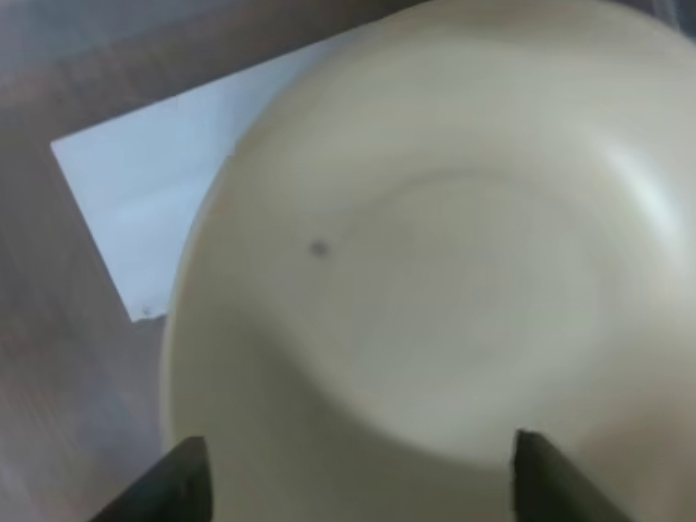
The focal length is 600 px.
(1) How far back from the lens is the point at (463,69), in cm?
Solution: The camera is 19.5 cm from the point at (463,69).
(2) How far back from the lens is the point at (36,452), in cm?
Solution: The camera is 22.7 cm from the point at (36,452).
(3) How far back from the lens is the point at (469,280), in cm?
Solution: The camera is 23.0 cm from the point at (469,280).
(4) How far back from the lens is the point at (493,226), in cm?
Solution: The camera is 23.0 cm from the point at (493,226).
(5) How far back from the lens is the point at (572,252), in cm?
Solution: The camera is 23.4 cm from the point at (572,252).
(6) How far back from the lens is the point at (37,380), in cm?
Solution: The camera is 22.4 cm from the point at (37,380).
